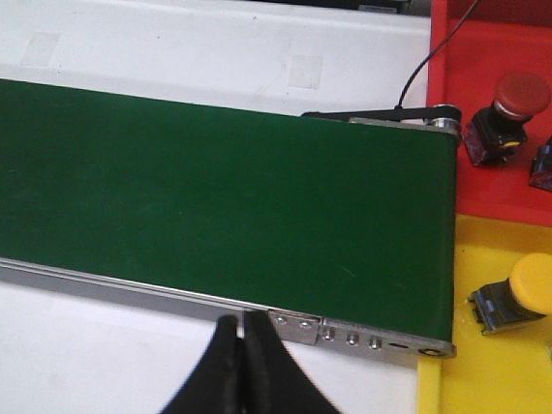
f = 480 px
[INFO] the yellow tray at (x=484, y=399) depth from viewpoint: 33.0 cm
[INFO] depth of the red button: 34.3 cm
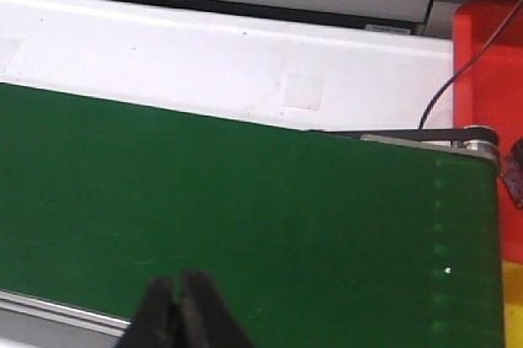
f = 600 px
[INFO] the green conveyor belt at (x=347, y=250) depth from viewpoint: 32.5 cm
